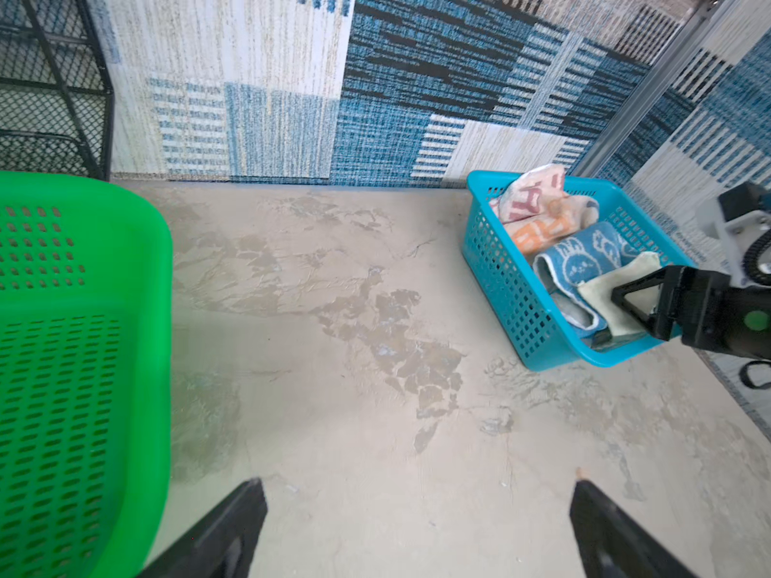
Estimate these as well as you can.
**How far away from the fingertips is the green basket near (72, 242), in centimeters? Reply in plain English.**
Approximately 30.5 cm.

